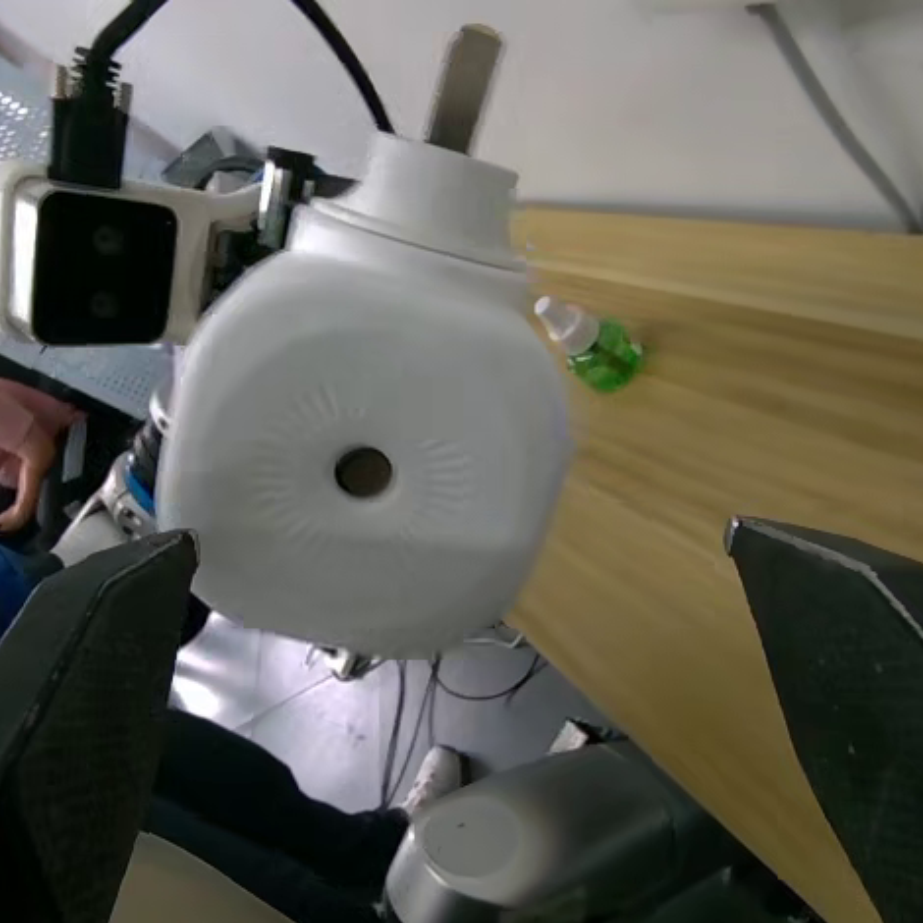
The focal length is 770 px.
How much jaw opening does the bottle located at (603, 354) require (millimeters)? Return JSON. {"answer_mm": 34}
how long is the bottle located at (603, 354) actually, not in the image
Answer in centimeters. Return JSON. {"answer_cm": 7.6}
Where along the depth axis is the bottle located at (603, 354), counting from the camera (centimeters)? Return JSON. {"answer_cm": 48.7}
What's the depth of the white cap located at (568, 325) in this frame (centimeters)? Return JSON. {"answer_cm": 47.9}
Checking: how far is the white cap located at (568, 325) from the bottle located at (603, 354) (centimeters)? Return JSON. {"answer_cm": 3.1}
